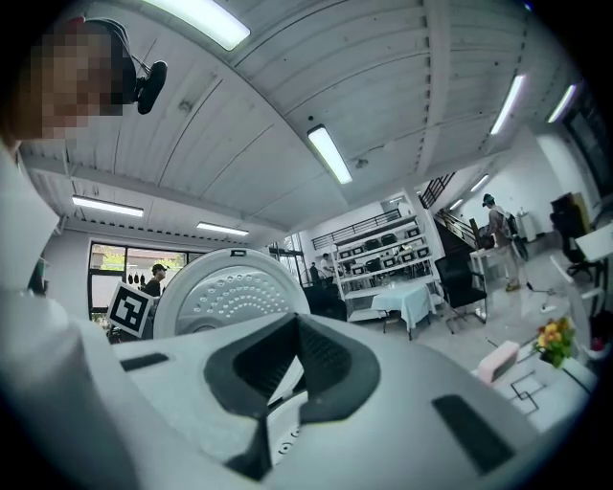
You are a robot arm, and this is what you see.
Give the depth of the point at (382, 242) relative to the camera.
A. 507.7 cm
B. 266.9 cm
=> B. 266.9 cm
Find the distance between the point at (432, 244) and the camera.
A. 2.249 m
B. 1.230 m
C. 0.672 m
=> A. 2.249 m
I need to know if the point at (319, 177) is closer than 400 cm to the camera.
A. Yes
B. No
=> A. Yes
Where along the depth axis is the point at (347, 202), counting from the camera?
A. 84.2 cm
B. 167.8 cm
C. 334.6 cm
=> C. 334.6 cm
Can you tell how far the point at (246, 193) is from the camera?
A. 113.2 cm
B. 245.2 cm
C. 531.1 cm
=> B. 245.2 cm
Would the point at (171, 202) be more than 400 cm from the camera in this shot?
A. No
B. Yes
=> A. No
